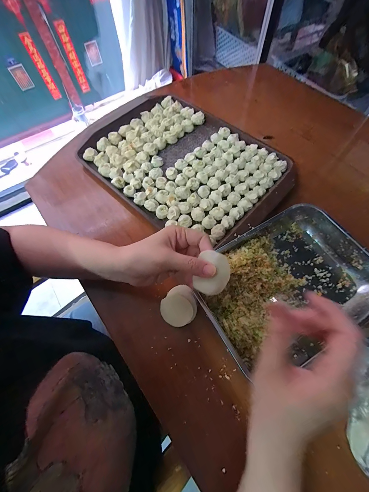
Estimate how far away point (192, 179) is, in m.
0.418
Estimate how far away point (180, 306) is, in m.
0.303
